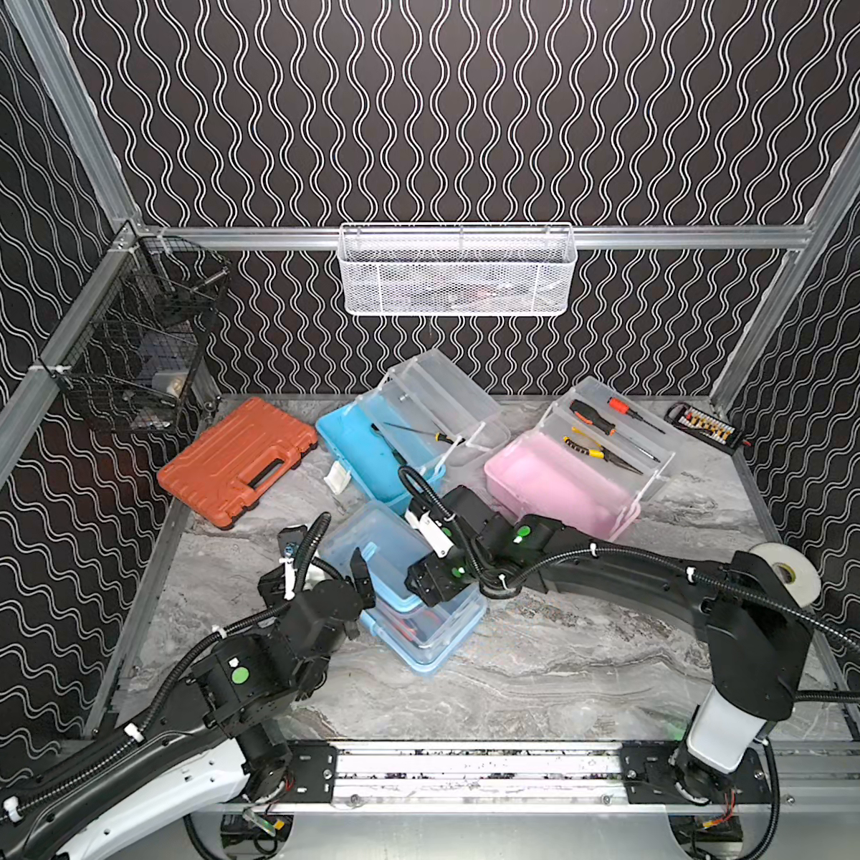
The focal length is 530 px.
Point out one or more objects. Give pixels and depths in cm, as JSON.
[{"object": "pink toolbox", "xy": [590, 461], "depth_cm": 102.2}, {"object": "red small screwdriver", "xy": [621, 406], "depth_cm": 104.6}, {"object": "thin yellow screwdriver", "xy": [438, 437], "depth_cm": 104.6}, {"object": "black orange screwdriver", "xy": [589, 415], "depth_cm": 102.7}, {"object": "black bit set case", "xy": [712, 428], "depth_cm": 114.8}, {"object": "red tool case", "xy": [218, 476], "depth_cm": 102.7}]
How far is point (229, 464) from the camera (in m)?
1.042
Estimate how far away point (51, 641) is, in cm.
76.0
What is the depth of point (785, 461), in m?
1.030
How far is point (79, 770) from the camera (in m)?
0.460
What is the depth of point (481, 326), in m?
1.134
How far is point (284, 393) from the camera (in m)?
1.258
